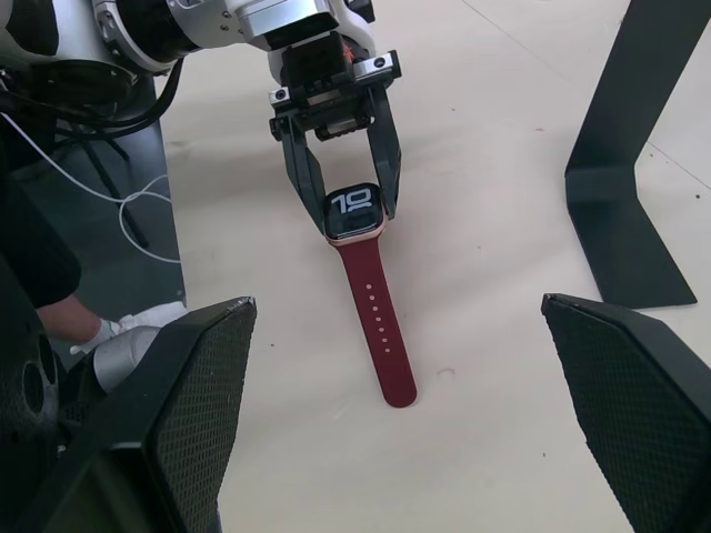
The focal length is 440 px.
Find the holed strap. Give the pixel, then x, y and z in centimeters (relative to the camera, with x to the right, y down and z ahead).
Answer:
(376, 333), at (1.2, 3.6, 23.9)

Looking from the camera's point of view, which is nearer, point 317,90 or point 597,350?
point 597,350

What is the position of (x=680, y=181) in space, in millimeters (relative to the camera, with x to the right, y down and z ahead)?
(242, -64, 321)

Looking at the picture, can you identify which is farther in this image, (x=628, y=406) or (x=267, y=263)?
(x=267, y=263)

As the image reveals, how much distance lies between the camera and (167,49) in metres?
0.283

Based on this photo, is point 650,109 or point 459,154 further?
point 459,154

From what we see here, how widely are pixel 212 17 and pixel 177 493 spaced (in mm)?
279

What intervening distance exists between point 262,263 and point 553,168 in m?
0.238

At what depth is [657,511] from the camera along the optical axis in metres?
0.066

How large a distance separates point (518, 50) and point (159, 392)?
0.503 metres

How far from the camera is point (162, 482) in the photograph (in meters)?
0.058

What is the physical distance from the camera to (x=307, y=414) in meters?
0.249

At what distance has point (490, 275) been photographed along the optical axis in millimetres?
289

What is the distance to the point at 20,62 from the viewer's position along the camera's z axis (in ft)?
0.860

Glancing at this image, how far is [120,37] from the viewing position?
0.891 ft

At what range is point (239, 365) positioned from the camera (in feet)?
0.291

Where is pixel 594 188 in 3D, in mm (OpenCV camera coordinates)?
(175, -58, 316)

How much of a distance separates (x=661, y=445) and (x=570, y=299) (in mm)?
35
